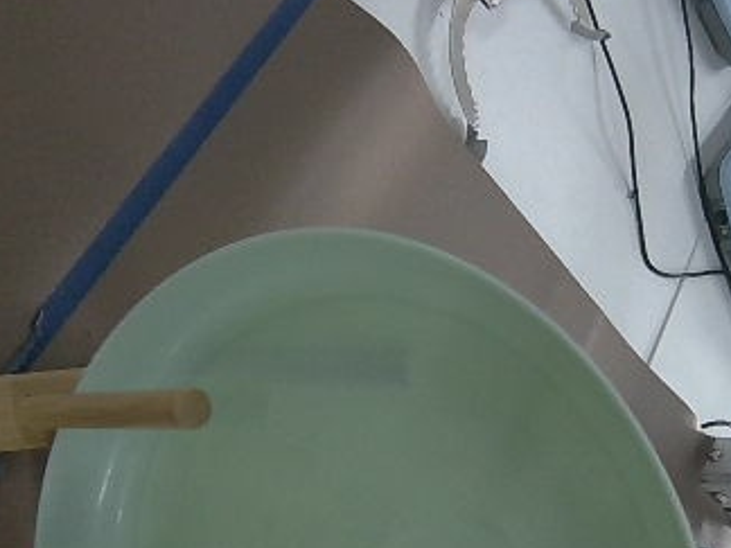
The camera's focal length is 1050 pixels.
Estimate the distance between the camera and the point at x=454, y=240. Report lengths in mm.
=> I'd estimate 512 millimeters.
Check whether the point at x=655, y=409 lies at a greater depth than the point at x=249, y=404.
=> Yes.
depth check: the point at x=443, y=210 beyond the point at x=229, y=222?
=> Yes.
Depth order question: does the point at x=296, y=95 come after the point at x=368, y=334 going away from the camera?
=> Yes.
